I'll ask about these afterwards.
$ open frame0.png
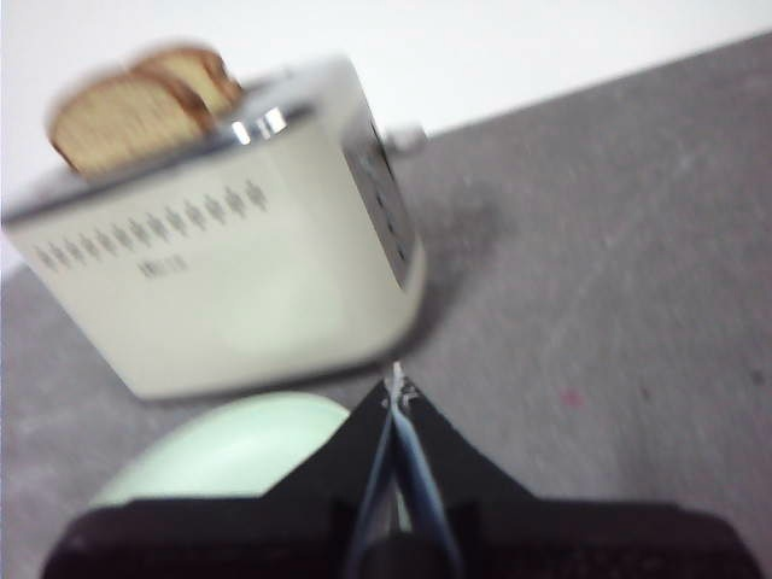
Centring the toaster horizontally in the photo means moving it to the right.
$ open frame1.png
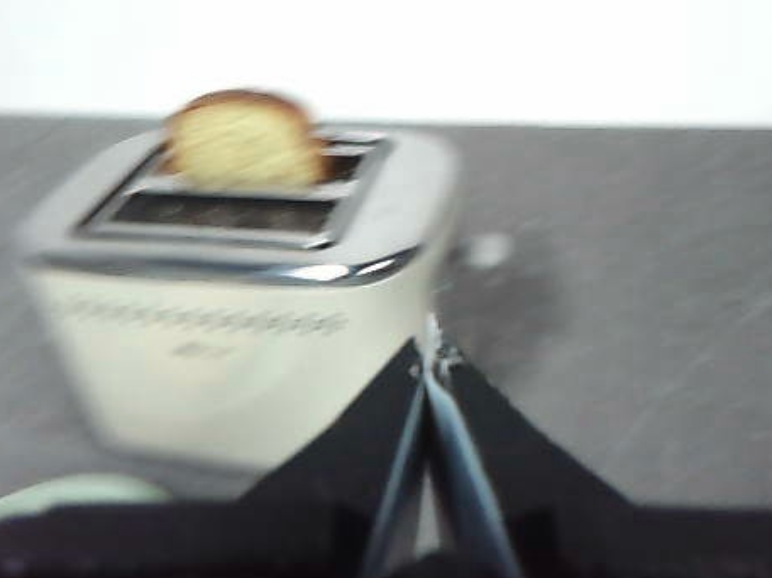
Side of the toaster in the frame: left.
